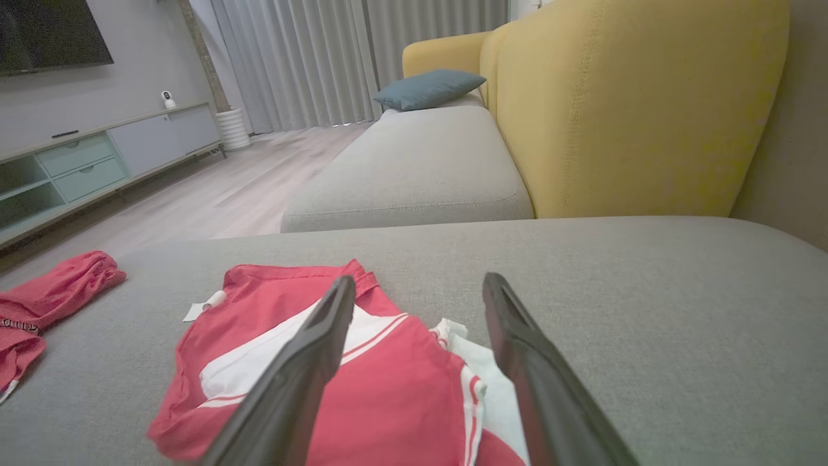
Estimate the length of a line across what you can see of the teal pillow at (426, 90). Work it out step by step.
Real size ≈ 56.0 cm
Opposite edges: (379, 103), (481, 76)
Size in the image = √((481 - 379)² + (103 - 76)²) = 106 px
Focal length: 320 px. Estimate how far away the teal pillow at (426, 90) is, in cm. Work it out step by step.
Depth = focal length · real size / size in the image = 320 · 56.0 / 106 = 169.1 cm
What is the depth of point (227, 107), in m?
3.139
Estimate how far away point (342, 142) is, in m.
2.902
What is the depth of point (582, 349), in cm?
25.1
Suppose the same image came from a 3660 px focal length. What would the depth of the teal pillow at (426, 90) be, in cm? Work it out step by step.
Depth = focal length · real size / size in the image = 3660 · 56.0 / 106 = 1933.6 cm
